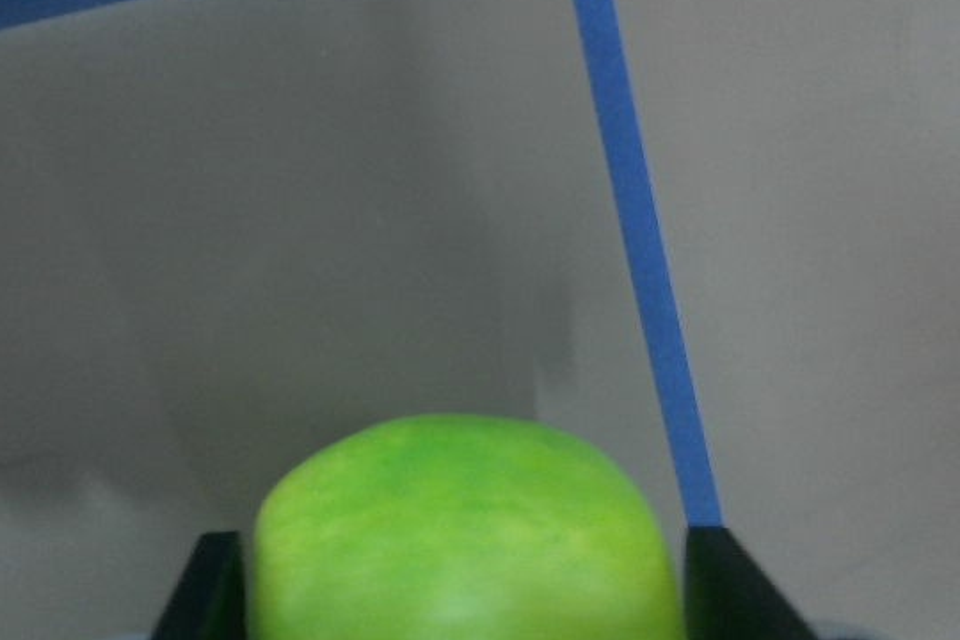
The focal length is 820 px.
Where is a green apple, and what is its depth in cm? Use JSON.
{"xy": [445, 550], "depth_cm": 12.6}
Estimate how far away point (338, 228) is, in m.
0.18
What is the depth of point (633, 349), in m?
0.21
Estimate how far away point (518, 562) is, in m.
0.12
